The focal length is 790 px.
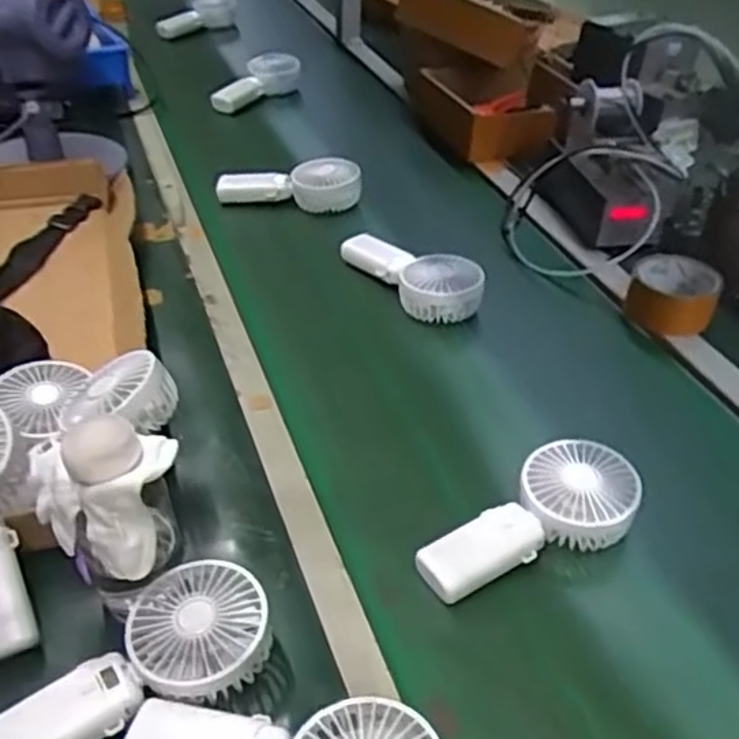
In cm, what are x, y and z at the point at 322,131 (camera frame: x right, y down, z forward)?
(-8.3, -41.5, 140.6)

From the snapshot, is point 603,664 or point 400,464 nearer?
point 603,664

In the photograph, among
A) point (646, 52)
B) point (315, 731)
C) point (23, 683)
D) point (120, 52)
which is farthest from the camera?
point (120, 52)

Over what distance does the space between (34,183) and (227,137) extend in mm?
594

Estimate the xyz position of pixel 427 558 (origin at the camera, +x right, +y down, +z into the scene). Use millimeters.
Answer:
(42, 137, 566)

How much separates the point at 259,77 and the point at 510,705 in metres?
1.040

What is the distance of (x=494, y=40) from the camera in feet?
3.867

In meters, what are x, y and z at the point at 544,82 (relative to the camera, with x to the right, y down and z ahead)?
(0.268, -0.439, 1.246)

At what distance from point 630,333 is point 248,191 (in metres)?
0.492

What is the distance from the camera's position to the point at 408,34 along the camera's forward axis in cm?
122.8

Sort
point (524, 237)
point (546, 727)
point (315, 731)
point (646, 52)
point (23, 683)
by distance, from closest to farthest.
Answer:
point (315, 731)
point (23, 683)
point (546, 727)
point (524, 237)
point (646, 52)

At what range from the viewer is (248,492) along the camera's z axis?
627mm

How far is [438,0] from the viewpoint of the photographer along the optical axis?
1.162m

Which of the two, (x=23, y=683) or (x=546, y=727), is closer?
(x=23, y=683)

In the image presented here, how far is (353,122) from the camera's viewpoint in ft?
4.610

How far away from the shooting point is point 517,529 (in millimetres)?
573

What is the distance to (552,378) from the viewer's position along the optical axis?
89.9cm

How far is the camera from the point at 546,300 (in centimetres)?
91.6

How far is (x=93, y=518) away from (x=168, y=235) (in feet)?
1.682

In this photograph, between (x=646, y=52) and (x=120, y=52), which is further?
(x=120, y=52)

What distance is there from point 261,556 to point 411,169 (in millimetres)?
976

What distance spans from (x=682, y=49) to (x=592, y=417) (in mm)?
603

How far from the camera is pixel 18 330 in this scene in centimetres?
72.2
